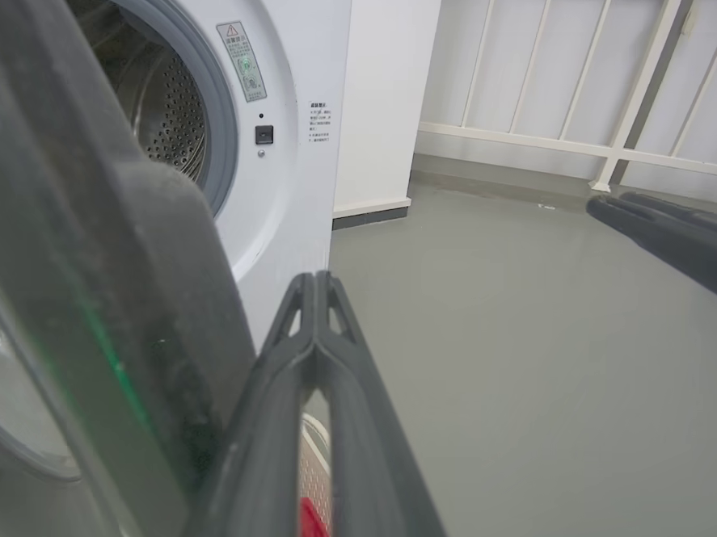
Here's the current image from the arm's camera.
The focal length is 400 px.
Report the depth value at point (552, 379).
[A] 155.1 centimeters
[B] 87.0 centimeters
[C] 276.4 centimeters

B

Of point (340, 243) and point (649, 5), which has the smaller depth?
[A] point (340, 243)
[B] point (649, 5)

A

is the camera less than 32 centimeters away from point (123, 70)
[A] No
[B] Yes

A

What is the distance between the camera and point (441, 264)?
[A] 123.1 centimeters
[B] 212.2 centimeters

A

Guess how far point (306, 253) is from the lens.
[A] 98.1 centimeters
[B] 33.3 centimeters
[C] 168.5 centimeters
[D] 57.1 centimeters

D

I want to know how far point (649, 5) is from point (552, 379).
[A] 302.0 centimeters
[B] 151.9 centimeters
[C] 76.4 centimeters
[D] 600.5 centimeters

B

